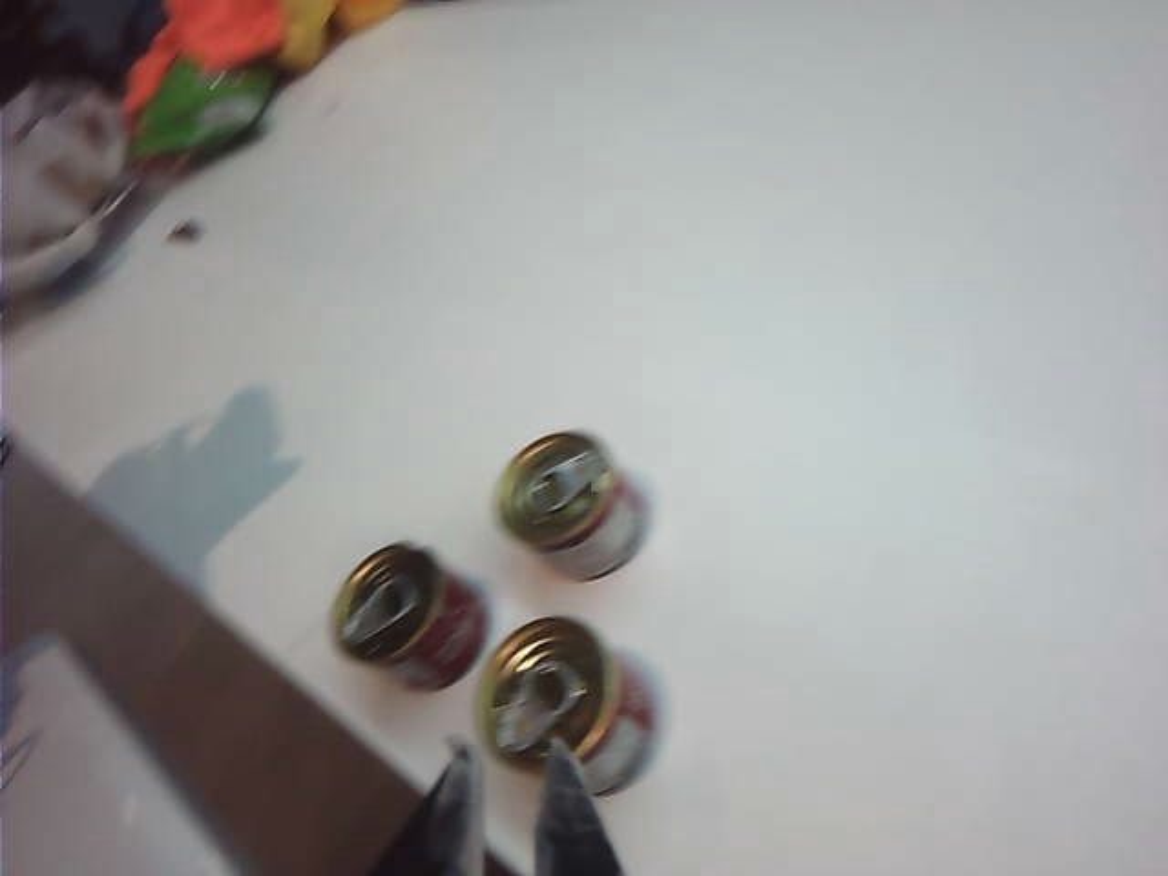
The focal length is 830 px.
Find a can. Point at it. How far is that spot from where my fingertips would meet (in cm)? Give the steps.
Where the fingertips would meet: pixel (516, 758), depth ≈ 9.6 cm
Can: pixel (553, 683), depth ≈ 28.7 cm
Ahead = object depth − fingertip depth = 28.7 − 9.6 = 19.1 cm
Right of the fingertips ≈ -0.5 cm
Down from the fingertips ≈ 4.8 cm
Straight-line distance = √(ahead² + right² + down²) = √(19.1² + (-0.5)² + 4.8²) = 19.7 cm
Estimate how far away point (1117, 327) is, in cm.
31.3
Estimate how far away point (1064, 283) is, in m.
0.334
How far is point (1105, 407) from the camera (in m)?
0.297
